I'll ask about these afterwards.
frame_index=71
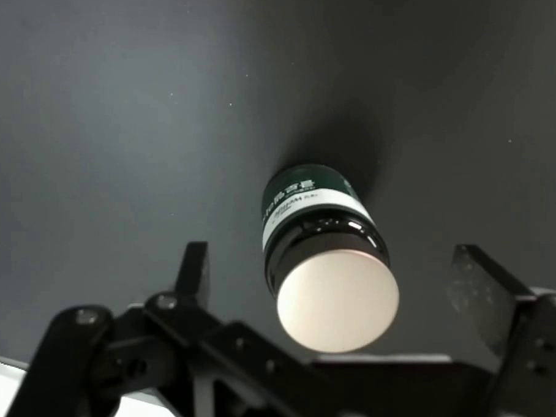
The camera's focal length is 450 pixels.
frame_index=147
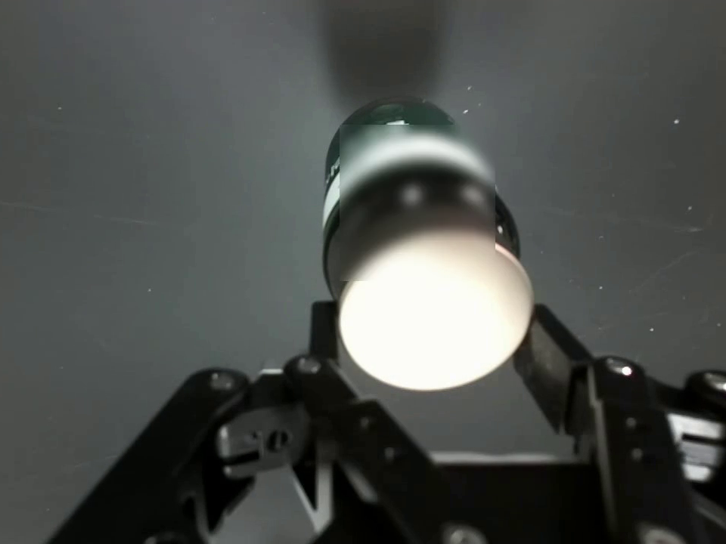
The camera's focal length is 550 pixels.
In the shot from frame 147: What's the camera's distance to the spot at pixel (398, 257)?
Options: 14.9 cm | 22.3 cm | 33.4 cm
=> 14.9 cm
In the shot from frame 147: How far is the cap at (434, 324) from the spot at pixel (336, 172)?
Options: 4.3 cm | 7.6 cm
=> 7.6 cm
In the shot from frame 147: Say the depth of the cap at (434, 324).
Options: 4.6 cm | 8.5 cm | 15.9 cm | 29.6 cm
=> 15.9 cm
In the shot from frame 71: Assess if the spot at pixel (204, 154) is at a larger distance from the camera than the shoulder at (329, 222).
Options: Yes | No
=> Yes
